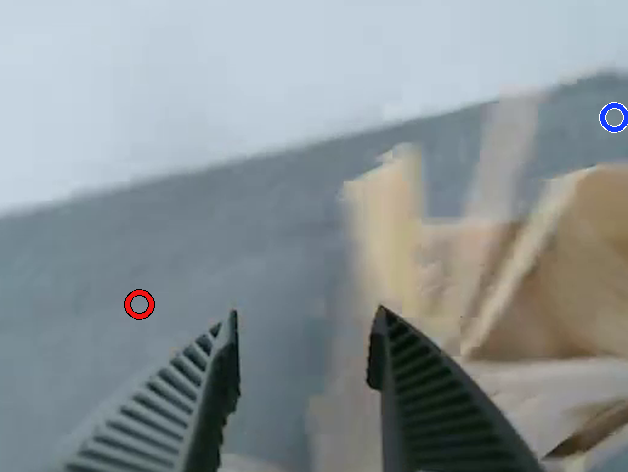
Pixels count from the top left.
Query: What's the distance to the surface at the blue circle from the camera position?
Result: 22.7 inches
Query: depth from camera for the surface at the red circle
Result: 14.7 inches
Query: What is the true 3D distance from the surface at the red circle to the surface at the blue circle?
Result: 19.7 inches
